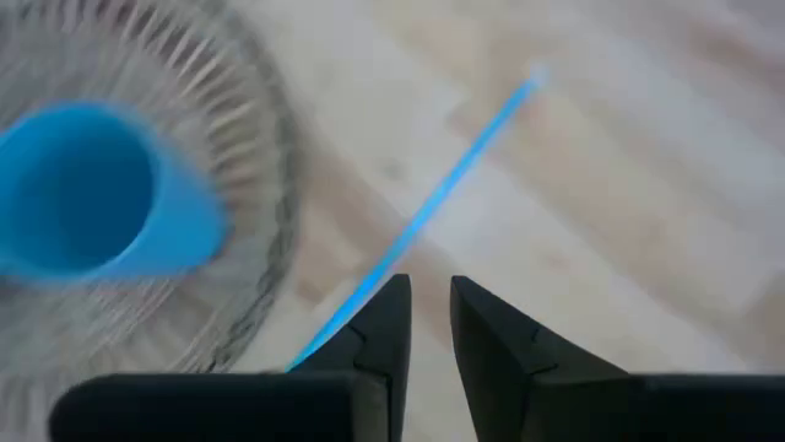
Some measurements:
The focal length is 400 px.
Along the gripper's pointing direction, the cup at pixel (113, 214) lies ahead of the fingertips by 11.4 centimetres.
Taken left-right from the claw, the cup at pixel (113, 214) is located 16.8 centimetres left.
